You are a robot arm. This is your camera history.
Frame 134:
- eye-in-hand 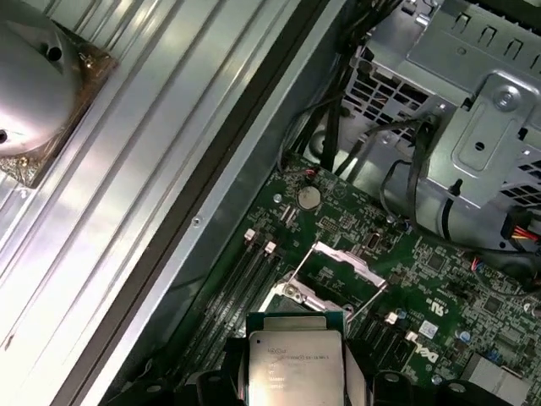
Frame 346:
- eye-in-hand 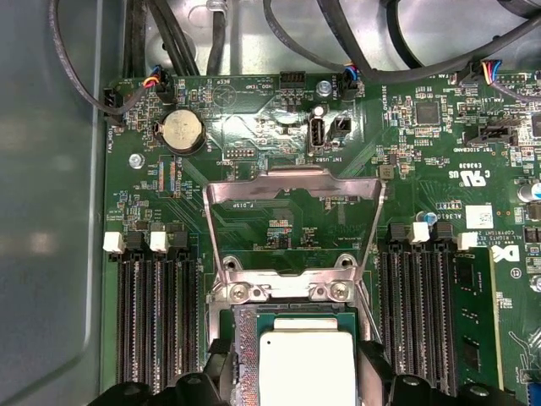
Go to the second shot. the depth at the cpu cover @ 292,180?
About 16cm.
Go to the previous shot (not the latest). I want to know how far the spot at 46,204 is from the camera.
About 34cm.
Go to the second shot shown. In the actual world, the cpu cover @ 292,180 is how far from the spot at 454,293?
About 9cm.
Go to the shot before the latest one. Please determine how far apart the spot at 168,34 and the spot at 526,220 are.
About 37cm.
